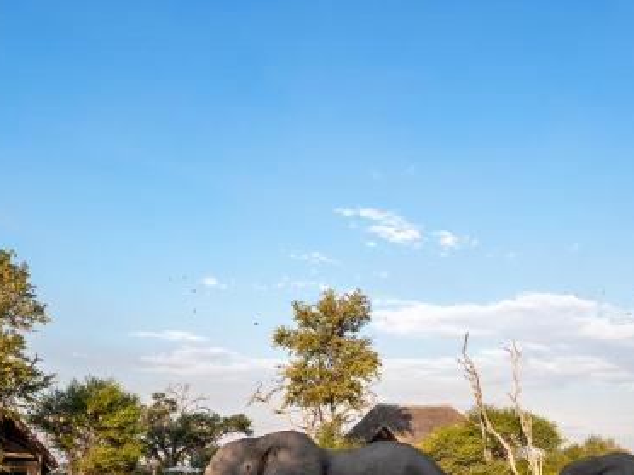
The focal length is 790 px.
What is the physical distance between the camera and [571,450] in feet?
102

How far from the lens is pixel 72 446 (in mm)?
39357

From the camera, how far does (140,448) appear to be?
38442mm

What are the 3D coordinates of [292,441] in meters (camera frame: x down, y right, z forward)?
(2.37, -0.25, 8.92)

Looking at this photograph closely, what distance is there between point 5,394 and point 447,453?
1815cm

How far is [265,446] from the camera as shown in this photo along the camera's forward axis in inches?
357

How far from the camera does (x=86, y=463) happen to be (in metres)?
37.9

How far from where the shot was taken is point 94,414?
3859cm

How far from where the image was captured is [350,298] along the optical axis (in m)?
41.0

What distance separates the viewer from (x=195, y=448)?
159ft

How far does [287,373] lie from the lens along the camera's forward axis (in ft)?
131

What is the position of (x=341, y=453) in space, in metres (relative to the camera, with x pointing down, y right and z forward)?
(2.47, 0.31, 8.72)

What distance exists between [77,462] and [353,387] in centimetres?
1386

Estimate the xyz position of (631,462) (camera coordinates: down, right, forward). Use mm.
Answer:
(3106, 4334, 10240)
